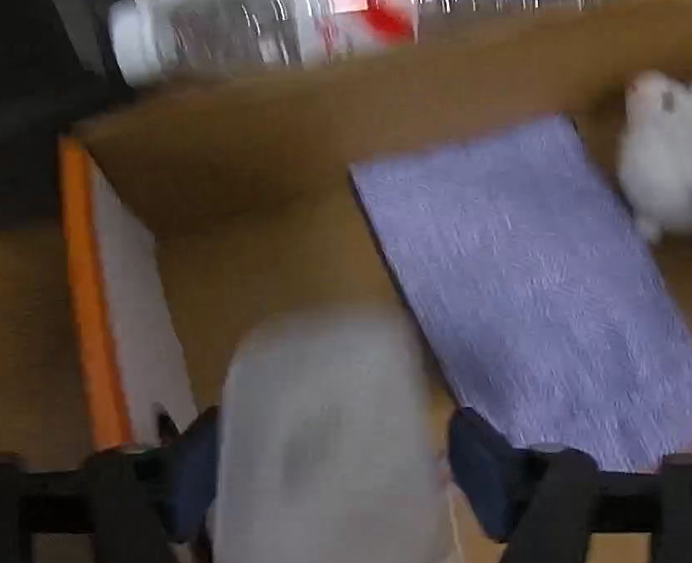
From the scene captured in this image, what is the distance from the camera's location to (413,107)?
0.673ft

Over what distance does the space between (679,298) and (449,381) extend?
97 millimetres

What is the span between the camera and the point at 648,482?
3.39 inches

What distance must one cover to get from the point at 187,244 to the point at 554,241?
0.441 ft

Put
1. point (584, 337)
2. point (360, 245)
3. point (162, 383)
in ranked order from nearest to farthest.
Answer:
point (162, 383) < point (584, 337) < point (360, 245)

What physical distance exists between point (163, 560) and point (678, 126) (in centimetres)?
20.8

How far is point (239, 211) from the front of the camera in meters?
0.22

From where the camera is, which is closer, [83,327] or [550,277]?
[83,327]

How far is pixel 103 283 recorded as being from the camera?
0.498 feet

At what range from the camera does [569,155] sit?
0.760 ft

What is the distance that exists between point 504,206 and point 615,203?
0.05m

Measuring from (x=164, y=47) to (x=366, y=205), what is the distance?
0.10 meters

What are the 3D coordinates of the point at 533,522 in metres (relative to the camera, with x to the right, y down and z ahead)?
(0.025, 0.032, 0.076)

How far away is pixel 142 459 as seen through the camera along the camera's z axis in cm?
9.5

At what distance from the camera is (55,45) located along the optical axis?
16.8 cm

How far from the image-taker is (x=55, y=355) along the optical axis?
0.699ft

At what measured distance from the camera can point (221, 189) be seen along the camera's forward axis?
208 millimetres

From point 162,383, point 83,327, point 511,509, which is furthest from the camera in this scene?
point 162,383

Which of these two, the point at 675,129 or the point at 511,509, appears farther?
the point at 675,129

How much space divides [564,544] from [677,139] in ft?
0.57

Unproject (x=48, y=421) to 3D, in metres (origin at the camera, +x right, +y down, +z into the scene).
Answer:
(-0.107, 0.051, 0.202)

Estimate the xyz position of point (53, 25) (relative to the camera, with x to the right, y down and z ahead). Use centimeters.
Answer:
(-8.9, -7.7, 16.2)

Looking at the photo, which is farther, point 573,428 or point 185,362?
point 185,362
